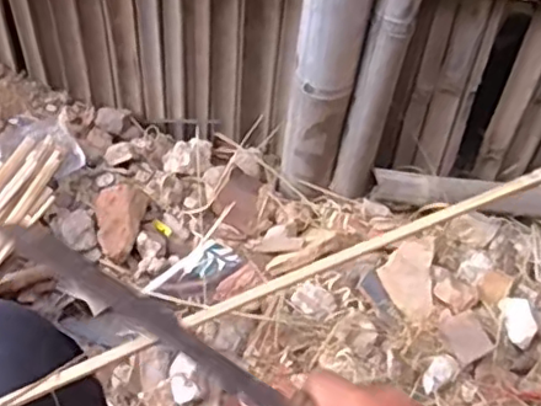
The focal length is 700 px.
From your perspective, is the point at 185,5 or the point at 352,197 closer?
the point at 185,5

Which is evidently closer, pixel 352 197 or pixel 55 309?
pixel 55 309

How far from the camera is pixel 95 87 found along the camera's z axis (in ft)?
3.308

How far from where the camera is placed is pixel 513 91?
2.954 feet

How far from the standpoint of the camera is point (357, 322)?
2.923ft

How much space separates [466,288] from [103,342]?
47.4cm

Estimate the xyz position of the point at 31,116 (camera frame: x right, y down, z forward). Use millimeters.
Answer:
(-341, -124, 989)

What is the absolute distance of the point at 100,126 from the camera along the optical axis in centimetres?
100.5

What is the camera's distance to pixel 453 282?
911 millimetres

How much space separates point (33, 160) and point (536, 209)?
2.257 ft

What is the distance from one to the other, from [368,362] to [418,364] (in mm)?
64

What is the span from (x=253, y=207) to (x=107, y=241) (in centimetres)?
20.4

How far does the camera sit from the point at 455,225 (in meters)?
0.953

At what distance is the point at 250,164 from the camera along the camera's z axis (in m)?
1.008

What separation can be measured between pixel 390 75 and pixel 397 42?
52mm

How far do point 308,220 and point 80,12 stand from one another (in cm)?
41.2

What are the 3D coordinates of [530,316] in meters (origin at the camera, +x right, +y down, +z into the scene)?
(0.329, 0.144, 0.890)

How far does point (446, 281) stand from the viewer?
0.911 m

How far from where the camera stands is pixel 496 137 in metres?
0.951

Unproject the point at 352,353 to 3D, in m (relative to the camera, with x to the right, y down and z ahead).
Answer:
(0.103, 0.190, 0.881)
